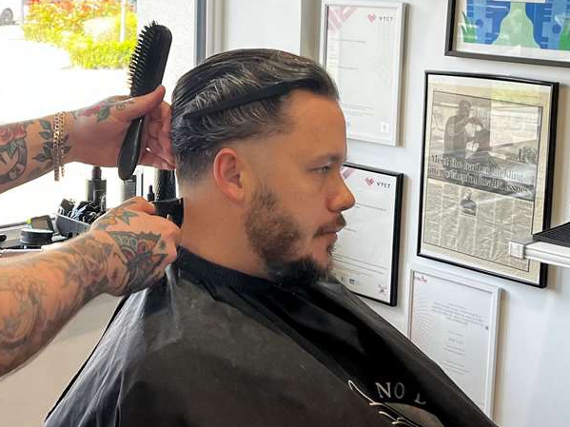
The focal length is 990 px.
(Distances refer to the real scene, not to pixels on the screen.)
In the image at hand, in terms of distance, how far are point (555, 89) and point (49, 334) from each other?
157 cm

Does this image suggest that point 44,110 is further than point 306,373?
Yes

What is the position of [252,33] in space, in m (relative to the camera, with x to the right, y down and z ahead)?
(-0.09, -0.51, 2.81)

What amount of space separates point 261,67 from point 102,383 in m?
0.48

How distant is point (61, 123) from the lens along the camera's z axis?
1441mm

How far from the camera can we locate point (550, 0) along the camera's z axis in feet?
7.27

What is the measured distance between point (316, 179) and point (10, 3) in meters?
1.28

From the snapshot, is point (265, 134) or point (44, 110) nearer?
point (265, 134)

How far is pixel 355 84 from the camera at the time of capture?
8.66ft

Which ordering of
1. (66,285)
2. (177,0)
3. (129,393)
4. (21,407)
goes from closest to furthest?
(66,285) → (129,393) → (21,407) → (177,0)

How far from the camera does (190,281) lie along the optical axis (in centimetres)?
139

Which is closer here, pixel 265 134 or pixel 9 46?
pixel 265 134

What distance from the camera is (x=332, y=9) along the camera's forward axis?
2665mm

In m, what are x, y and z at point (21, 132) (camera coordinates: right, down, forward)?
(-0.39, -0.12, 1.44)

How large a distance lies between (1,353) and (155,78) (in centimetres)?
59

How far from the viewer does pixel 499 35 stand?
7.62 feet

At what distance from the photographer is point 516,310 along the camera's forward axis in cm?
243

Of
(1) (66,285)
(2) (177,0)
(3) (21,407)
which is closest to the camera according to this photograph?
(1) (66,285)

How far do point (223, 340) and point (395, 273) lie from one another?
1.43m

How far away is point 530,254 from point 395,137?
0.60 m

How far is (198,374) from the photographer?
1229 millimetres

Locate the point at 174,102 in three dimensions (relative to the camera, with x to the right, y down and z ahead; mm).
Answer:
(-163, -164, 1443)

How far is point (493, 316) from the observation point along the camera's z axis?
2.46 m
